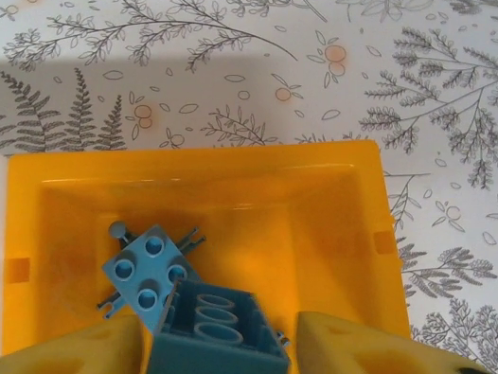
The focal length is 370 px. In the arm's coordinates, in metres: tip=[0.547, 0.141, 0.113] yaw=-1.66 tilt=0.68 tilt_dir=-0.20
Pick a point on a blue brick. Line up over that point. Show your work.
Blue brick: at (223, 369)
Where the gripper would land: (219, 330)
Error right in the picture ≈ 0.000 m
Error up in the picture ≈ -0.006 m
Picture right, in the arm's axes = (cos(yaw), sin(yaw)) = (cos(-1.66), sin(-1.66)) = (-0.089, -0.996)
Picture up, in the arm's axes = (-sin(yaw), cos(yaw)) = (0.996, -0.089)
Move = error right × picture right + error up × picture up = 0.000 × (-0.089, -0.996) + (-0.006) × (0.996, -0.089) = (-0.006, 0.001) m
Goal = tip + move = (0.547, 0.141) + (-0.006, 0.001) = (0.541, 0.142) m
Distance to move = √((-0.006)² + 0.001²) = 0.006 m
Already lined up (within 0.02 m)? 0.006 < 0.02, so yes
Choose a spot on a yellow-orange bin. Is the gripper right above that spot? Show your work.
Yellow-orange bin: at (294, 221)
Where the gripper would land: (219, 330)
Error right in the picture ≈ 0.048 m
Error up in the picture ≈ 0.040 m
Picture right, in the arm's axes = (cos(yaw), sin(yaw)) = (cos(-1.66), sin(-1.66)) = (-0.089, -0.996)
Picture up, in the arm's axes = (-sin(yaw), cos(yaw)) = (0.996, -0.089)
Move = error right × picture right + error up × picture up = 0.048 × (-0.089, -0.996) + 0.040 × (0.996, -0.089) = (0.036, -0.051) m
Goal = tip + move = (0.547, 0.141) + (0.036, -0.051) = (0.583, 0.090) m
Distance to move = √(0.036² + (-0.051)²) = 0.062 m
Lined up (within 0.02 m)? 0.062 ≥ 0.02, so no
